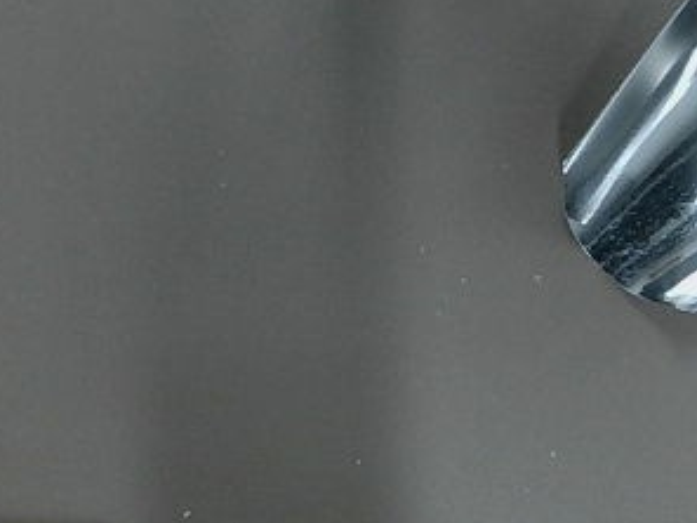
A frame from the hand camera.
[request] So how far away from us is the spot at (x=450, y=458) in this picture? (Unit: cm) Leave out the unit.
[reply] 40.0
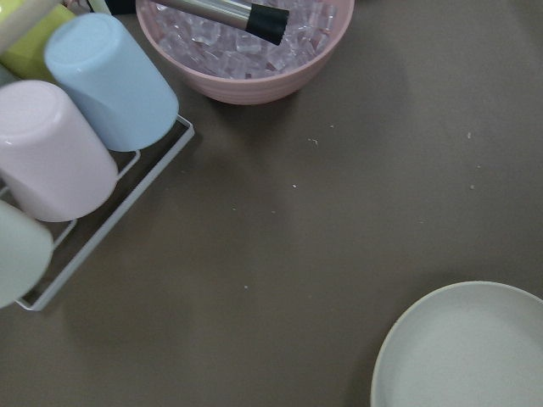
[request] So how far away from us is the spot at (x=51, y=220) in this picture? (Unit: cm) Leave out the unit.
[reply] 29.6
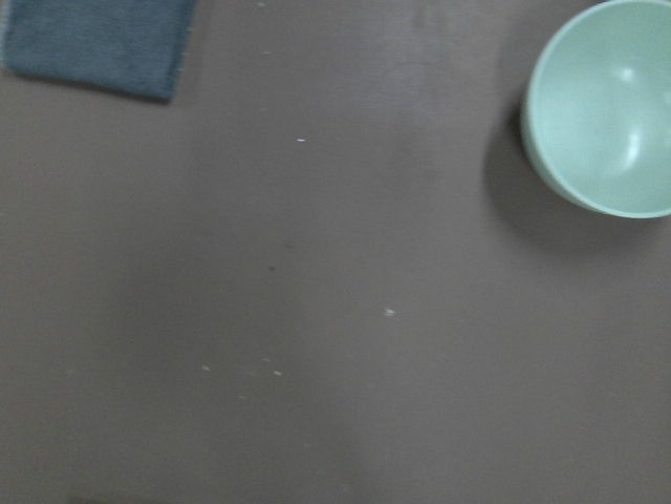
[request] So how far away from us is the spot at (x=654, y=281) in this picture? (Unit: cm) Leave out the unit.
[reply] 34.4
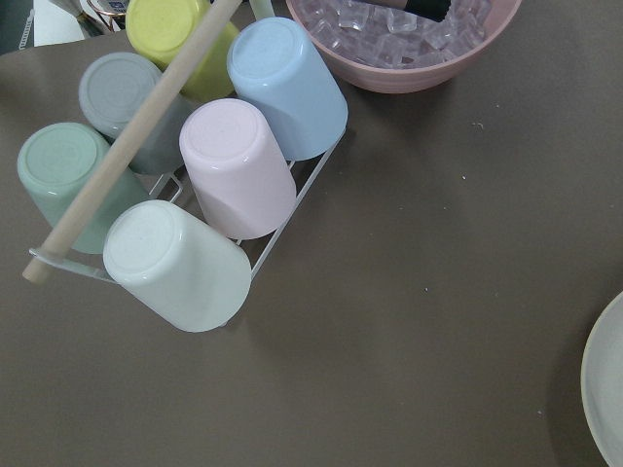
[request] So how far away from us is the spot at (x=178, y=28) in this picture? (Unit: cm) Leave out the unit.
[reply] 30.4
